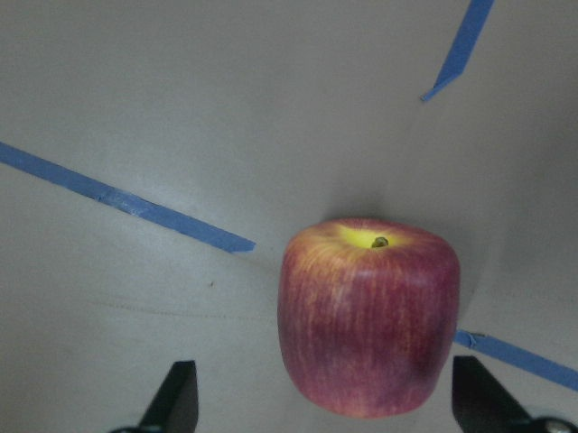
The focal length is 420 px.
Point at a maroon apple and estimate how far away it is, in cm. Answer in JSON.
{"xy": [370, 286], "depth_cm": 14.1}
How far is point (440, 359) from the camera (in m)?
0.154
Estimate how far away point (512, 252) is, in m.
0.205
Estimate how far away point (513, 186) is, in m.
0.201
